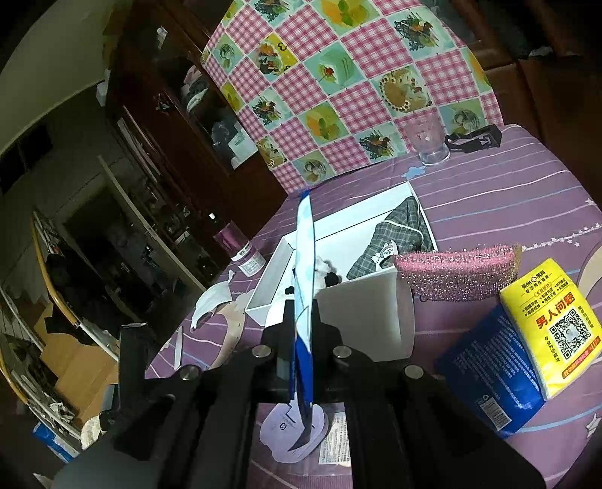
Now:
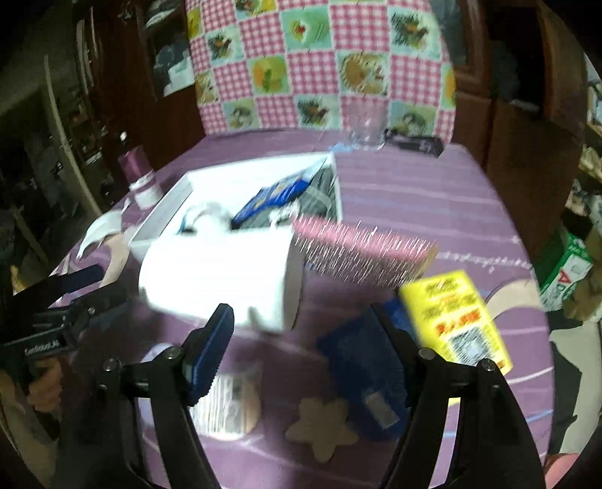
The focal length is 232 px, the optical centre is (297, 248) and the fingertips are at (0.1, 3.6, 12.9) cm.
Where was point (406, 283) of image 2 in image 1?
[505, 287]
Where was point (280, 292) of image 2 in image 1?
[396, 326]
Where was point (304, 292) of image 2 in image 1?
[417, 321]
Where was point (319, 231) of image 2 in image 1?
[419, 264]
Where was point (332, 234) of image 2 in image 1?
[431, 263]
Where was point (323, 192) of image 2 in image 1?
[413, 224]
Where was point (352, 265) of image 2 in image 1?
[454, 285]
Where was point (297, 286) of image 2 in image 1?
[411, 318]
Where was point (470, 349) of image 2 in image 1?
[569, 333]
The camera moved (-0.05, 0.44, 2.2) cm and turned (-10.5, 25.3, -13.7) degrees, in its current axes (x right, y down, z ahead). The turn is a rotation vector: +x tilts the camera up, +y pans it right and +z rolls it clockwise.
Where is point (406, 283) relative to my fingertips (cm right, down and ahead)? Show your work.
Same point in image 1: (505, 287)
Lens distortion: too large to triangulate
Estimated depth ≈ 16.4 cm
Right of the camera ≈ 8.4 cm
Down from the camera ≈ 2.8 cm
From the fingertips = (right, down, depth) − fingertips = (8.4, 2.8, 16.4) − (0.1, 3.6, 12.9) = (8.3, -0.8, 3.5) cm
Between the fingers? no
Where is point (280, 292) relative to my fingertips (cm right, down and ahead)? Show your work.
Same point in image 1: (396, 326)
Lens distortion: too large to triangulate
Estimated depth ≈ 14.7 cm
Right of the camera = (x − centre x) × depth / focal length = (280 − 297) × 14.7 / 232 = -1.1 cm
Down from the camera = (y − centre y) × depth / focal length = (292 − 248) × 14.7 / 232 = 2.8 cm
From the fingertips = (right, down, depth) − fingertips = (-1.1, 2.8, 14.7) − (0.1, 3.6, 12.9) = (-1.2, -0.8, 1.8) cm
Between the fingers? no
